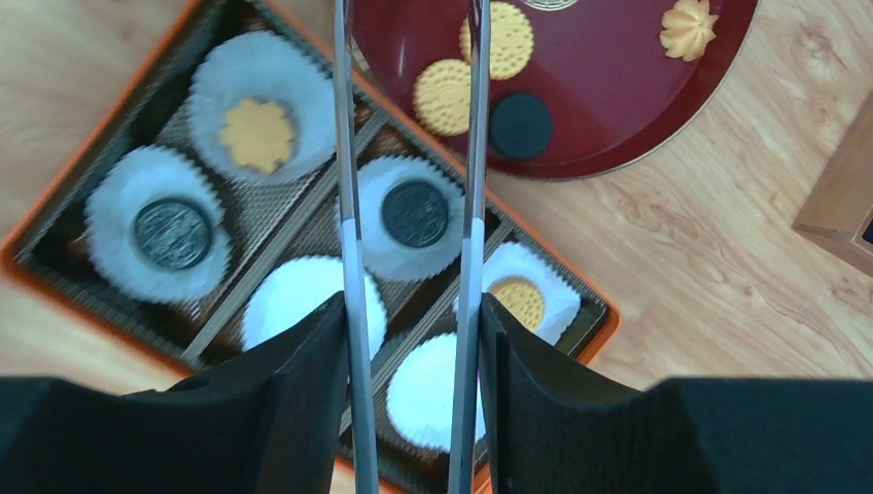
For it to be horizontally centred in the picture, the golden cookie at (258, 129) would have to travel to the right.
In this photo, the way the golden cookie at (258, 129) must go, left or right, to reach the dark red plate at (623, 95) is right.
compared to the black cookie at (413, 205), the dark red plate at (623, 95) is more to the right in this shot.
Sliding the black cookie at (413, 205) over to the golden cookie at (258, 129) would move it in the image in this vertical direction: up.
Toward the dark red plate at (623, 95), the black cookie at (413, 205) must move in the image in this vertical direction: up.
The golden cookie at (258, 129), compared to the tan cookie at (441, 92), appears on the left side in the image.
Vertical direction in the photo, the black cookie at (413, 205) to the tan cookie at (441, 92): up.
